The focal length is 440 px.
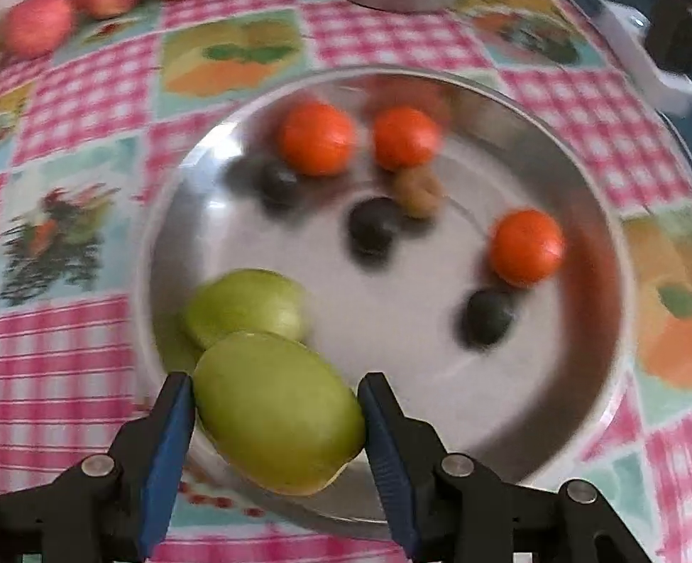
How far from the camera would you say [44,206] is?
0.236m

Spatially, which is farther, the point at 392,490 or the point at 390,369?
the point at 390,369

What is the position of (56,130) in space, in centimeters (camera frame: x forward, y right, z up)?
(26.3, -21.6, 11.7)

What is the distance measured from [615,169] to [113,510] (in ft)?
0.994

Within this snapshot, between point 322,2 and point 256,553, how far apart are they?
38.9cm

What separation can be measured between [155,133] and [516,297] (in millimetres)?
239

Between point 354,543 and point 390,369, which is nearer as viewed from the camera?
point 354,543

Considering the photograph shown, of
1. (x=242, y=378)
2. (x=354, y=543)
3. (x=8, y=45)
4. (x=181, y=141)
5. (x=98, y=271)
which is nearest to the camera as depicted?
(x=242, y=378)

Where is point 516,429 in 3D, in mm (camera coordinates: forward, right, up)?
(173, 76, -64)

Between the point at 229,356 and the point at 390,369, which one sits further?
the point at 390,369

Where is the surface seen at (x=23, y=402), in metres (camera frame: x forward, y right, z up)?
(0.183, -0.172, -0.068)

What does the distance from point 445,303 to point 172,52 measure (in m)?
0.276

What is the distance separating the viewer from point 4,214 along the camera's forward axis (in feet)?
0.773

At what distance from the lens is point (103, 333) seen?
0.657 ft

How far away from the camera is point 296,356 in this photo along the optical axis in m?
0.113

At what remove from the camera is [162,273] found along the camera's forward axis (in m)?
0.187

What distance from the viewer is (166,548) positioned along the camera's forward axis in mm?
157

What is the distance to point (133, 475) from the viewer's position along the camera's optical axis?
0.234ft

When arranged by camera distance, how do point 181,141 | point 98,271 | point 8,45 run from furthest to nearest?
point 8,45
point 181,141
point 98,271

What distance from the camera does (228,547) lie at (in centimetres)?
15.9

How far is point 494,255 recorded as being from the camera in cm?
19.7

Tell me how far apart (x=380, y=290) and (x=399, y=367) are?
0.126 feet

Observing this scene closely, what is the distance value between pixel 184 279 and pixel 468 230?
0.477ft
